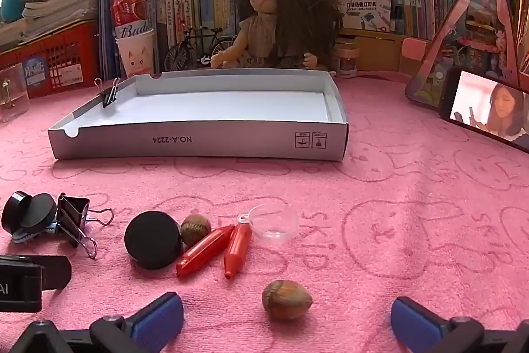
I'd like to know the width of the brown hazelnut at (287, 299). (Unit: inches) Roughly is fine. 1 in
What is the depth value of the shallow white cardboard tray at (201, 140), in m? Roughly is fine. 0.27 m
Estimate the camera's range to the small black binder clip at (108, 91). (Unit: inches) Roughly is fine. 15 in
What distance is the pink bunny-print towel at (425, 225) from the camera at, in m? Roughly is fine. 0.21 m
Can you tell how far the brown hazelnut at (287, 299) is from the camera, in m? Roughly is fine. 0.15 m
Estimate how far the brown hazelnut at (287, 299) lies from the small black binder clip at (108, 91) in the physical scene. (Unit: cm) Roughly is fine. 39 cm
